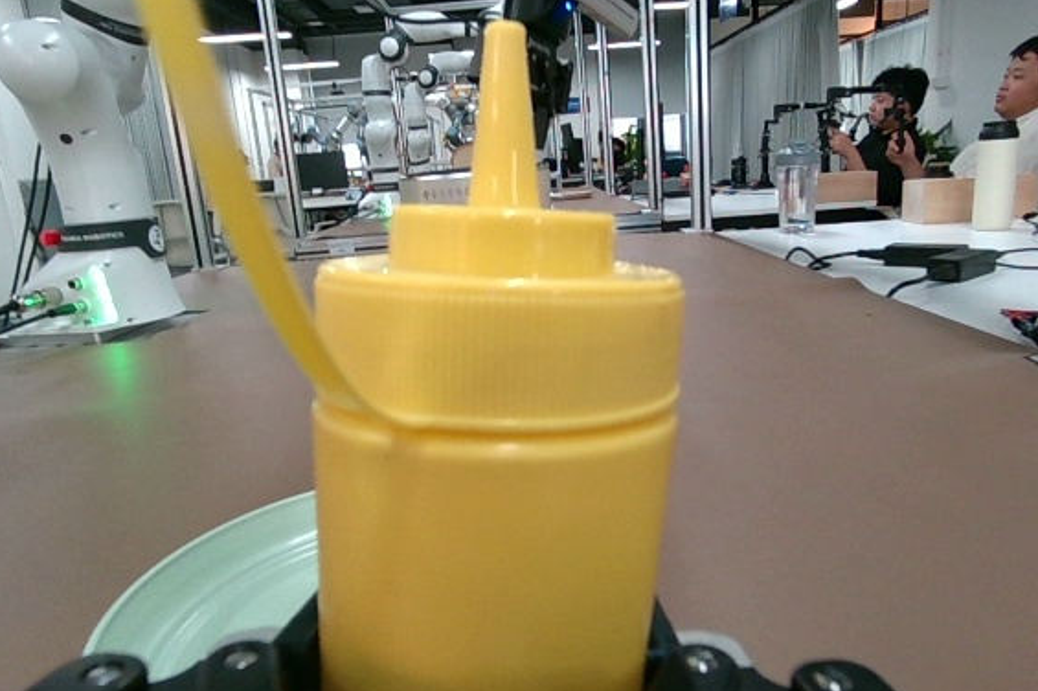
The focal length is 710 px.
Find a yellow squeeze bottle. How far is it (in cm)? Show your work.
Pixel: (491, 498)
Endpoints: (320, 395), (675, 400)
Apparent size = sqrt((675 - 320)^2 + (400 - 395)^2) = 355 px
Real size ≈ 5.2 cm
Depth = focal length * real size / apparent size = 710 * 5.2 / 355 = 10.4 cm
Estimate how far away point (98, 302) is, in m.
0.92
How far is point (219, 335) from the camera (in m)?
0.91
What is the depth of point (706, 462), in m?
0.43
